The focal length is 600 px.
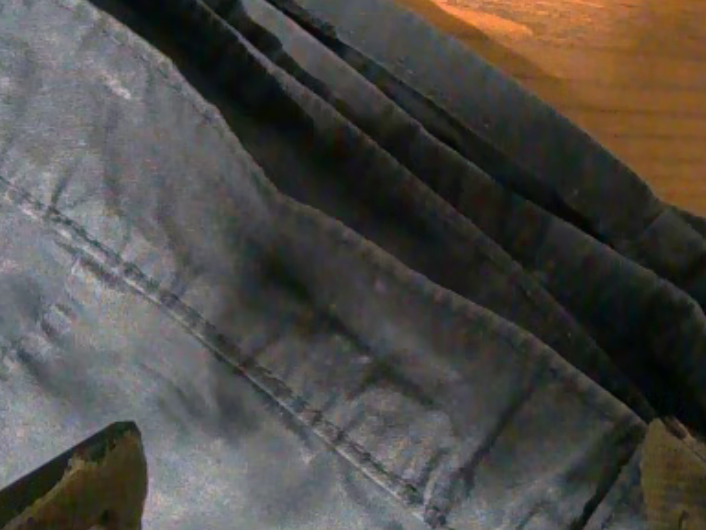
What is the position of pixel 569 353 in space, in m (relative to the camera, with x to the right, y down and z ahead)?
(0.045, 0.018, 0.122)

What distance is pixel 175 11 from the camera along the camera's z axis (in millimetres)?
134

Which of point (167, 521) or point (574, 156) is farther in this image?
point (167, 521)

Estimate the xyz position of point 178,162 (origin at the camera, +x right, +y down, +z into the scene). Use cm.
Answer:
(-3.8, -2.3, 13.4)

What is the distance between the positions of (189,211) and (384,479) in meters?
0.073

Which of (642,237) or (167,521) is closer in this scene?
(642,237)

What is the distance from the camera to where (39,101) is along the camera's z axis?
13.8 cm

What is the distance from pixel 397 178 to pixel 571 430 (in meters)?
0.063

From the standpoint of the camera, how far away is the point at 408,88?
0.130 m

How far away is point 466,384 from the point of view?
123mm

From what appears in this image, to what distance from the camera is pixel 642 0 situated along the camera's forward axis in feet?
0.408

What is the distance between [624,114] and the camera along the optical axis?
128mm

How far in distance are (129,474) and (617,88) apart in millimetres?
122

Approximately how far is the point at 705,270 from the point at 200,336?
0.362 ft

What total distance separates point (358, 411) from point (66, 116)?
0.305ft

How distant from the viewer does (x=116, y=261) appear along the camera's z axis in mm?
139

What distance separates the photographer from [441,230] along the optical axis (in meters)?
0.128

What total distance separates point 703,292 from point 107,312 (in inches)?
5.21

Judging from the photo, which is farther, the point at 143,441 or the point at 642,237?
the point at 143,441

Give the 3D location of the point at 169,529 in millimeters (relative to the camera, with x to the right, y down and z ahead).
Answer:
(-44, 64, 148)

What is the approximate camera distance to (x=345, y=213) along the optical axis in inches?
5.15
